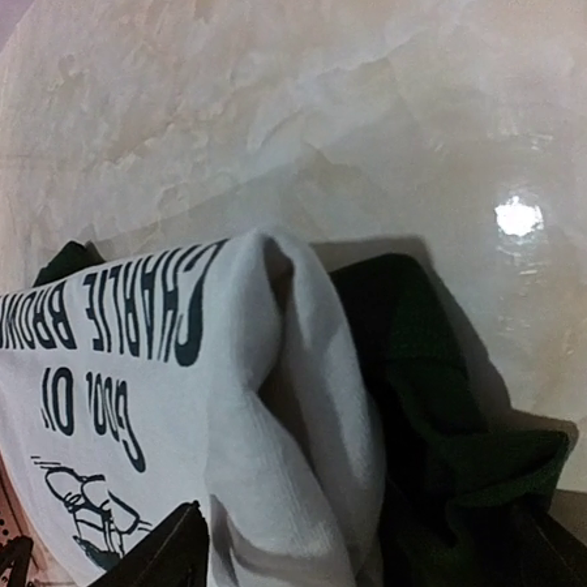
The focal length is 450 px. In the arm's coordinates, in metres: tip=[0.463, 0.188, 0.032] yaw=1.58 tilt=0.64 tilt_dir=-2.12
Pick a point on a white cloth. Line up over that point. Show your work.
White cloth: at (159, 381)
Going straight down, the gripper lands at: (354, 527)
Gap right in the image ≈ -0.054 m
Gap up in the image ≈ 0.029 m
Image right, in the arm's axes = (cos(yaw), sin(yaw)) = (cos(1.58), sin(1.58)) = (-0.009, 1.000)
Image up, in the arm's axes = (-sin(yaw), cos(yaw)) = (-1.000, -0.009)
Move = gap right × image right + gap up × image up = -0.054 × (-0.009, 1.000) + 0.029 × (-1.000, -0.009) = (-0.029, -0.054) m
New position = tip + move = (0.463, 0.188) + (-0.029, -0.054) = (0.434, 0.134) m
Length of the move = √((-0.029)² + (-0.054)²) = 0.061 m
Lined up to begin with (within 0.02 m)? 0.061 ≥ 0.02, so no
